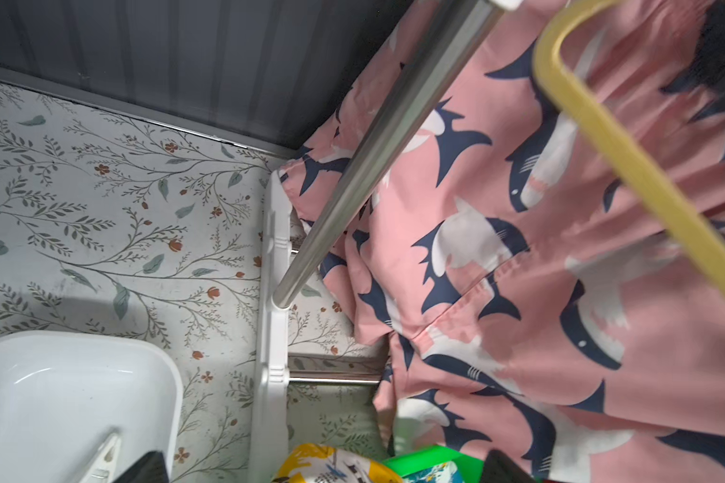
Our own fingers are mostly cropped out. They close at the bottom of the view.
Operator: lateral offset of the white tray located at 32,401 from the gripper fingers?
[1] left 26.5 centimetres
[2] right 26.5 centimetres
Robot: [1] left 26.5 centimetres
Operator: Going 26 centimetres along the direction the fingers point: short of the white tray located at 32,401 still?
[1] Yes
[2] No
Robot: [2] No
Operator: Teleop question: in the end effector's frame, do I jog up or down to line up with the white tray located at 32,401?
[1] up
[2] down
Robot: [2] down
